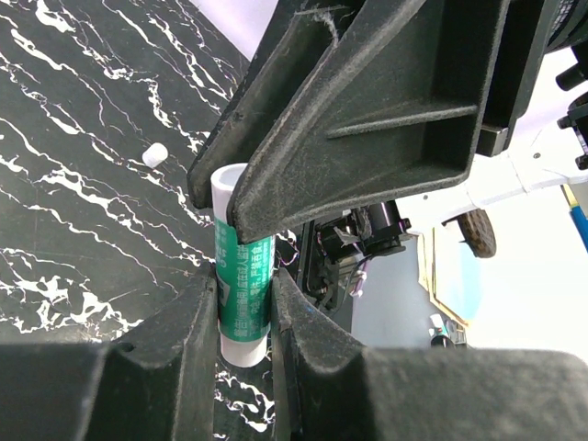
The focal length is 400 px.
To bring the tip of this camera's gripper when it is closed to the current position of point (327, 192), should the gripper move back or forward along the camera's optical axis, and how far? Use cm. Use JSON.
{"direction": "back", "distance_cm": 3.2}

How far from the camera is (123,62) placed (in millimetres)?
450

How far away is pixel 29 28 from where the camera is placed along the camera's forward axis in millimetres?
369

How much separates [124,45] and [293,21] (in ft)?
1.387

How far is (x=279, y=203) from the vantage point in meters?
0.106

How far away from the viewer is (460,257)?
1.052 m

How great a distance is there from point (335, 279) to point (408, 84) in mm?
514

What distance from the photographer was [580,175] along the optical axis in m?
0.434

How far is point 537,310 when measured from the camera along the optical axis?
2088 mm

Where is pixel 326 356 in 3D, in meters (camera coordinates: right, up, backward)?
(0.006, -0.024, -0.071)

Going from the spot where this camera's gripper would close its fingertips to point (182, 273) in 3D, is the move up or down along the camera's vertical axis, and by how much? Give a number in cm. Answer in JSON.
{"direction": "down", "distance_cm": 3.7}

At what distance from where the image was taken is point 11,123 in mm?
322

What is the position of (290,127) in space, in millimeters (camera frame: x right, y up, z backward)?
(-1, 24, -101)

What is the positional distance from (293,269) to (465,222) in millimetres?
1434

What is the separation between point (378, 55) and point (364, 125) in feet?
0.059

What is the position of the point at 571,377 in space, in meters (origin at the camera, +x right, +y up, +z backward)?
(0.022, -0.013, -0.034)

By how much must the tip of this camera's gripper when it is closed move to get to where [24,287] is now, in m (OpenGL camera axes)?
(-0.191, -0.033, -0.138)

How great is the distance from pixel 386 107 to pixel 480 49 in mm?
30

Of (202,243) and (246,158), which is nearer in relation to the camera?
(246,158)

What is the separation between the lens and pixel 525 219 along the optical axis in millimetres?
2344

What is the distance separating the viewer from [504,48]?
0.125m

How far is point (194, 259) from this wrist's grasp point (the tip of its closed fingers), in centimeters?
29.6

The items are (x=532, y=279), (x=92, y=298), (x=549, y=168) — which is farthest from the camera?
(x=532, y=279)

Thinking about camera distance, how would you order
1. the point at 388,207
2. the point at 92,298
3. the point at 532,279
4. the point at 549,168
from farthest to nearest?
the point at 532,279 > the point at 388,207 > the point at 549,168 > the point at 92,298

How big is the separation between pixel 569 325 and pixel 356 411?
7.953 ft

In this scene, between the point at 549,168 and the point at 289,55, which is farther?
the point at 549,168

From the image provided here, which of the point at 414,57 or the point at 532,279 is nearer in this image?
the point at 414,57
